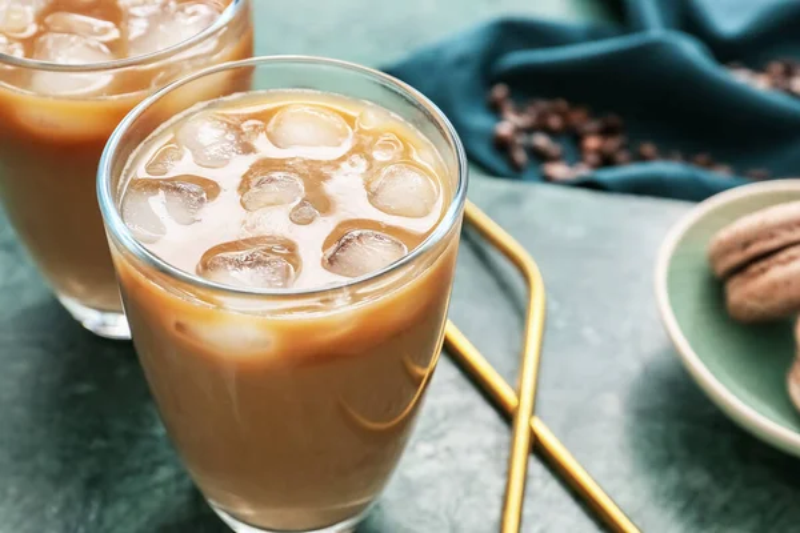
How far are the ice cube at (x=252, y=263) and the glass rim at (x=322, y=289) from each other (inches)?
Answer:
Estimated: 1.1 inches.
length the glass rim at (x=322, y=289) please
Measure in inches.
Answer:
3.4 inches.
